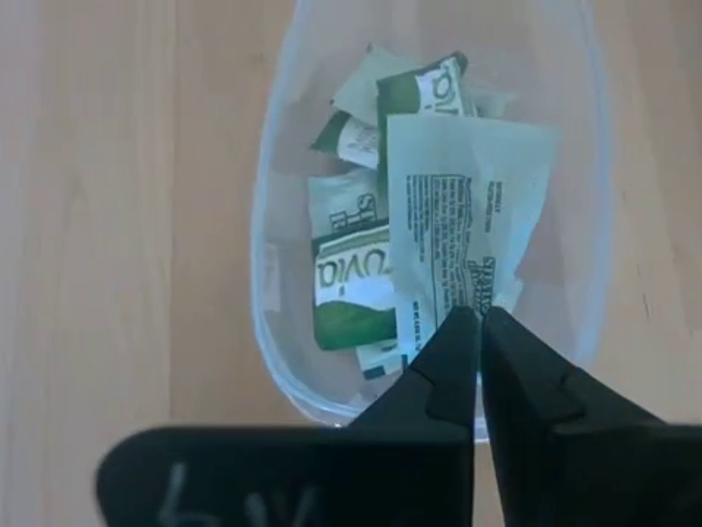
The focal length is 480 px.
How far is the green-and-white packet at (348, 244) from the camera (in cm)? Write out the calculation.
True size ≈ 5.7 cm
Opposite edges: (344, 174), (356, 345)
Size in the image = √((356 - 344)² + (345 - 174)²) = 171 px
Distance from the camera = focal length · true size / size in the image = 480 · 5.7 / 171 = 16.0 cm
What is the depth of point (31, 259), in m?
0.15
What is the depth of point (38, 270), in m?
0.15
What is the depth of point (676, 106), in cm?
19.8
